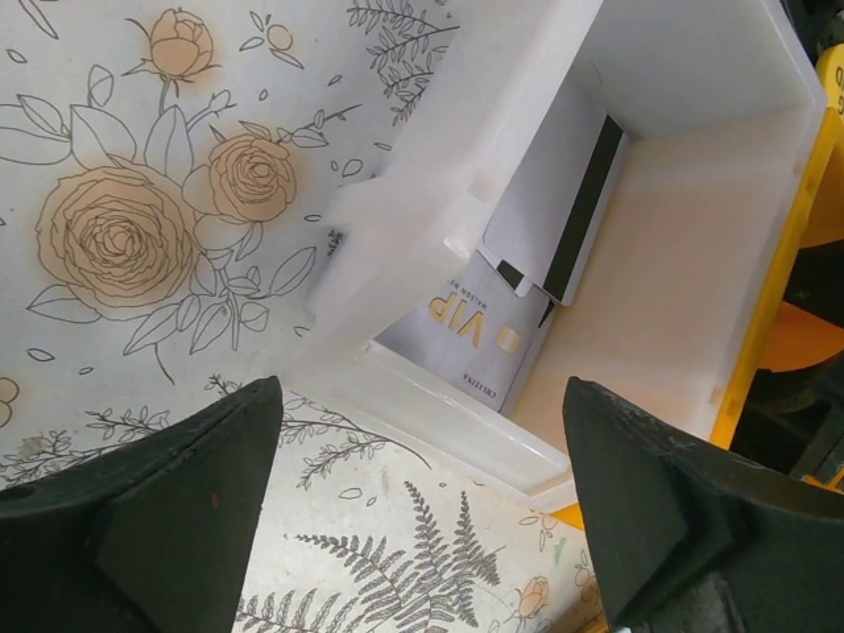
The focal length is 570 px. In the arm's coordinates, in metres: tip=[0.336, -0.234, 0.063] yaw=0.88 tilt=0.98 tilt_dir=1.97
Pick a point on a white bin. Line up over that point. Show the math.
White bin: at (452, 199)
Going straight down, the gripper lands at: (407, 389)
Gap right in the image ≈ -0.009 m (measured in the arm's xy plane; from this camera angle, the point appears right of the landing spot)
Gap up in the image ≈ 0.046 m
Image right, in the arm's axes = (cos(yaw), sin(yaw)) = (cos(0.88), sin(0.88)) = (0.637, 0.771)
Image up, in the arm's axes = (-sin(yaw), cos(yaw)) = (-0.771, 0.637)
Move = gap right × image right + gap up × image up = -0.009 × (0.637, 0.771) + 0.046 × (-0.771, 0.637) = (-0.041, 0.022) m
New position = tip + move = (0.336, -0.234) + (-0.041, 0.022) = (0.295, -0.212) m
Distance to move = √((-0.041)² + 0.022²) = 0.047 m
Already lined up (within 0.02 m)? 0.047 ≥ 0.02, so no
